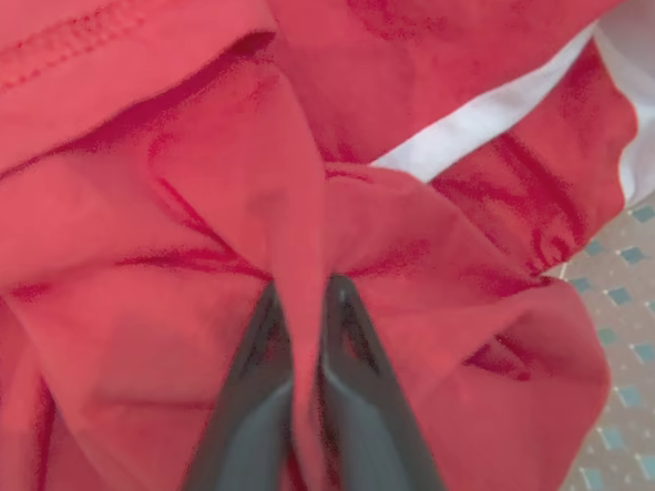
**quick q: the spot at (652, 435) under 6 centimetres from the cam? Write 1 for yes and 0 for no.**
0

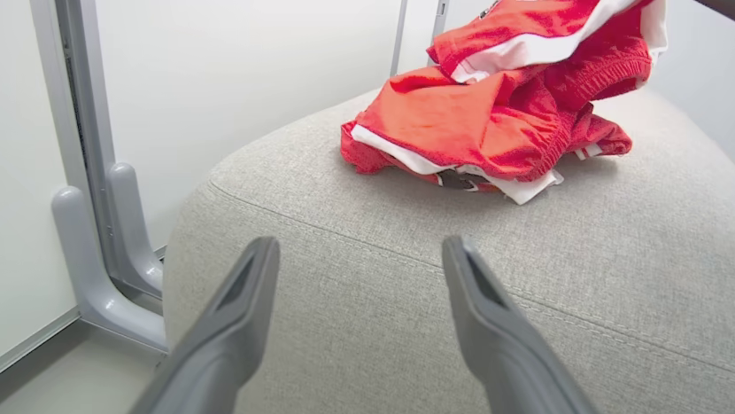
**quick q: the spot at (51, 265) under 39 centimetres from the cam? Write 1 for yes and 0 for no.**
0

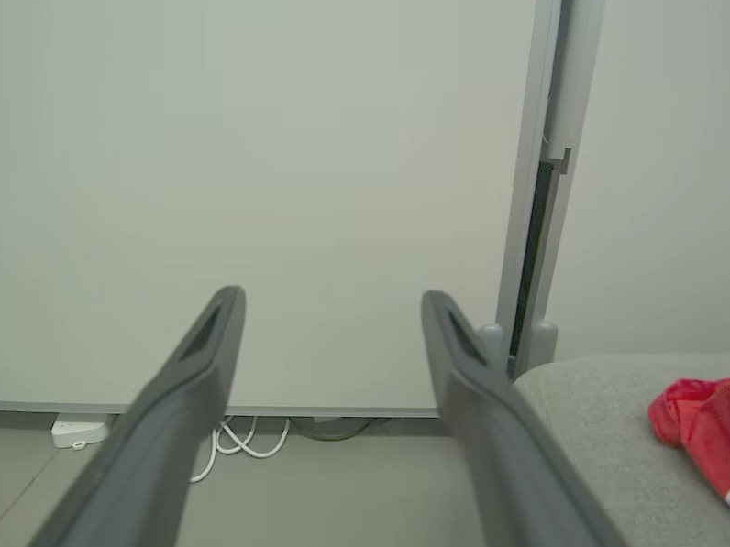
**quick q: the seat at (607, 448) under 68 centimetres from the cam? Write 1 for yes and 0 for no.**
1

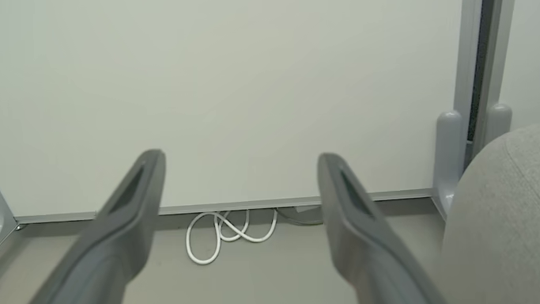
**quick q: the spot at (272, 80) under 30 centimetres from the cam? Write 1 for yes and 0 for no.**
0

